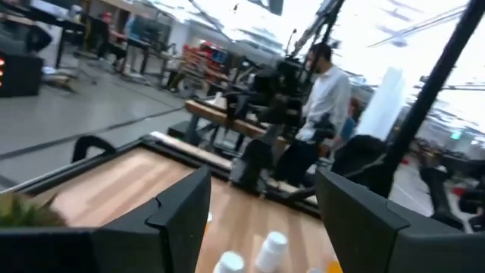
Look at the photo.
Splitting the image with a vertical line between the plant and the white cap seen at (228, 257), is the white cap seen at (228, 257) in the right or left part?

Right

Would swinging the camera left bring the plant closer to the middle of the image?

Yes

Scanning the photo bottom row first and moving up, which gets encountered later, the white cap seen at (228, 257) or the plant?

The plant

